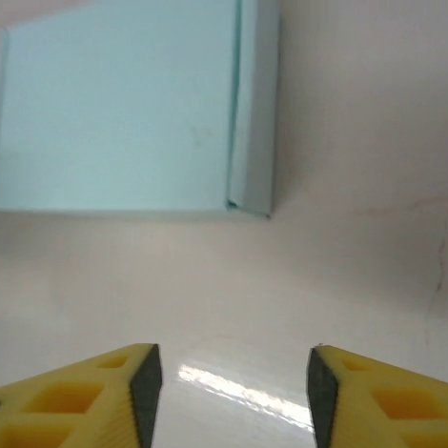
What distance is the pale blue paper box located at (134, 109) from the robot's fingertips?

Around 4.6 inches, I'd say.

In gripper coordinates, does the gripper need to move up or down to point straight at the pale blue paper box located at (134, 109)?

You'd move up.

